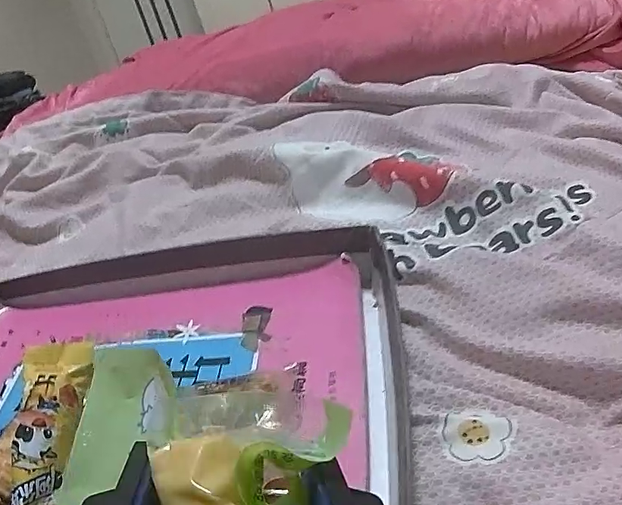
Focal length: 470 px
1. What distance is the surface at (276, 264) from the camera at?
about 29.4 centimeters
2. Which is closer to where the photo was taken from, the surface at (20, 60) or the surface at (595, 500)?
the surface at (595, 500)
3. Let me check the distance from the surface at (158, 360) to the surface at (248, 434).
about 4.8 centimeters
